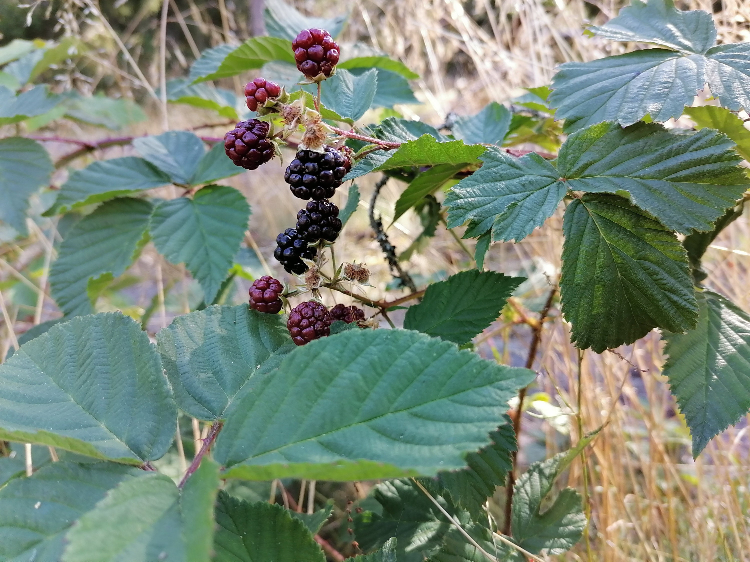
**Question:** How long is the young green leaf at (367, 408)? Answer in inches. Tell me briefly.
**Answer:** Somewhere around 3.1 inches.

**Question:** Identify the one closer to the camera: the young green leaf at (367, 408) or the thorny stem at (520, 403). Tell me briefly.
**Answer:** The young green leaf is closer.

